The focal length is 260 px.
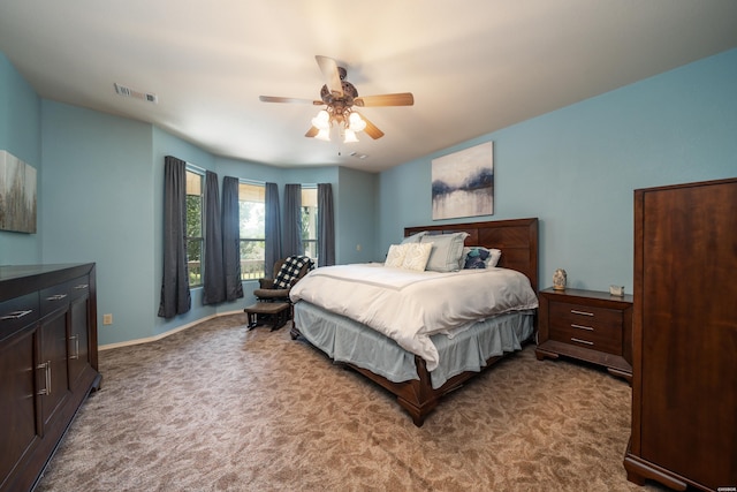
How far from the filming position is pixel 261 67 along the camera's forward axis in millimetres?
2158

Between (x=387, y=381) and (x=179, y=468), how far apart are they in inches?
50.7

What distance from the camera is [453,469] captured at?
136 cm

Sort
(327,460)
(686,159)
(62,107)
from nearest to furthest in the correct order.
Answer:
(327,460) < (686,159) < (62,107)

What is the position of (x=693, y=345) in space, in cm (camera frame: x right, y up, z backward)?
(141, -43, -113)

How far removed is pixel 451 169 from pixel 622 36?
7.29 ft

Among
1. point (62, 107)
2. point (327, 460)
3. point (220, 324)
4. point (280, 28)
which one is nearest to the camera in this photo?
point (327, 460)

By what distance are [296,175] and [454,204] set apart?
300 centimetres

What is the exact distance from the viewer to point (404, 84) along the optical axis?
2412 millimetres

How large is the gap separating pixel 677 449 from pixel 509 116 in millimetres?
3100

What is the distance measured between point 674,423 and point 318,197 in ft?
15.7

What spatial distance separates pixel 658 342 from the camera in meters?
1.22

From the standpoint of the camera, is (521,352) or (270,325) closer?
(521,352)

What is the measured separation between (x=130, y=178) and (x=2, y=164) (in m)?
1.13

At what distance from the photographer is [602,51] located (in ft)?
6.60

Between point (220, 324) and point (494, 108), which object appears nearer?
point (494, 108)

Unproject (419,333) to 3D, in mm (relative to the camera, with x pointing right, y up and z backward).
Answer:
(331, -566, -1697)

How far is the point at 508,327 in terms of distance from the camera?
257 cm

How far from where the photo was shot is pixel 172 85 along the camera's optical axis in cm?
242

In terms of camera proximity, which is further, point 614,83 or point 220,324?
point 220,324

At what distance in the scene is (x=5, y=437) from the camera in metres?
1.02

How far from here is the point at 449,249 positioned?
296 cm

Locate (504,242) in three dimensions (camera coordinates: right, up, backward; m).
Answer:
(1.72, 0.04, -3.31)
